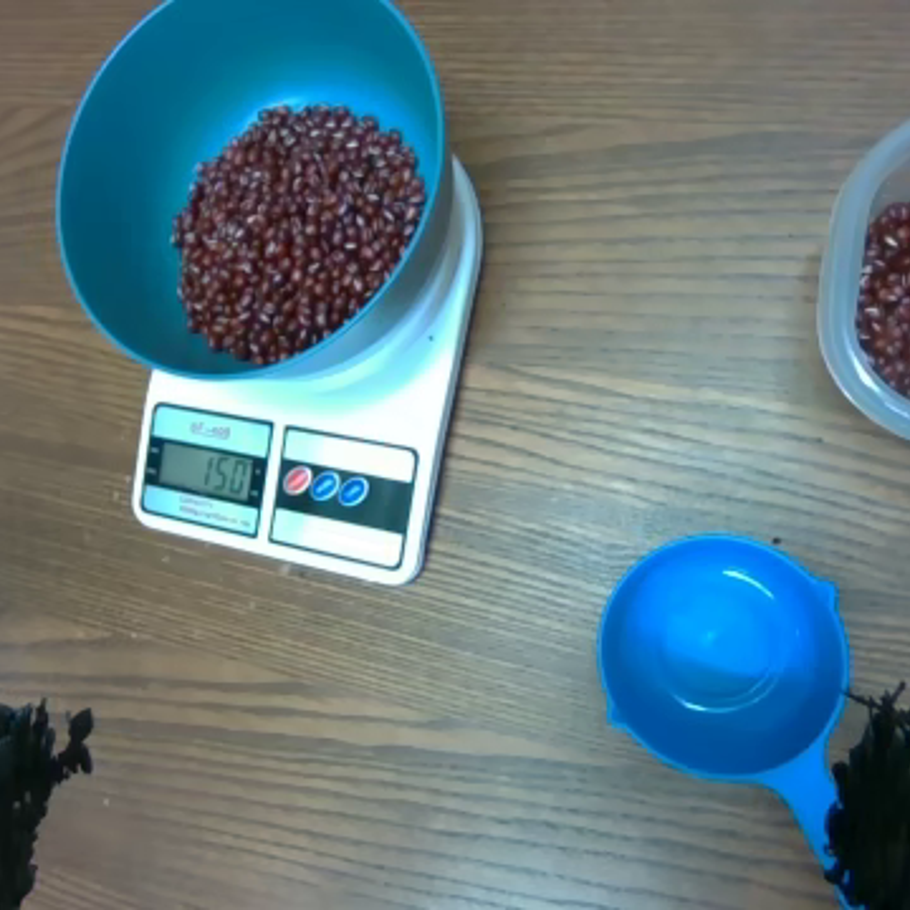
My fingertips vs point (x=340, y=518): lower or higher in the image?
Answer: In the image, the fingertips appear lower than point (x=340, y=518).
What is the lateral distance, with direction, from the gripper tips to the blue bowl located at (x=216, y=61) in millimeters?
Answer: Roughly 108 millimetres to the left for the blue bowl located at (x=216, y=61).
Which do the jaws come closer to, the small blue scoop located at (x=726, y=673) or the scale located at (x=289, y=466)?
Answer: I'd say the small blue scoop.
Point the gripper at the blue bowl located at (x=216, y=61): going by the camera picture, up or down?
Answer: Up in the wrist-cam view.
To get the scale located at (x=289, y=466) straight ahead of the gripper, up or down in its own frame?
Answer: In the tool frame, pointing straight at the scale located at (x=289, y=466) requires the gripper to move down.
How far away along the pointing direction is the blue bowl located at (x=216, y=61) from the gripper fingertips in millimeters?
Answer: The blue bowl located at (x=216, y=61) is 323 millimetres ahead.
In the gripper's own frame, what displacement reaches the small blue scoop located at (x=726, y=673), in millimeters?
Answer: Using the gripper's own axes, the move from the fingertips to the small blue scoop located at (x=726, y=673) is 103 millimetres to the right, 139 millimetres down and 182 millimetres forward.
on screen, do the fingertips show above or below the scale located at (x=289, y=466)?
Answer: In the image, the fingertips are below the scale located at (x=289, y=466).
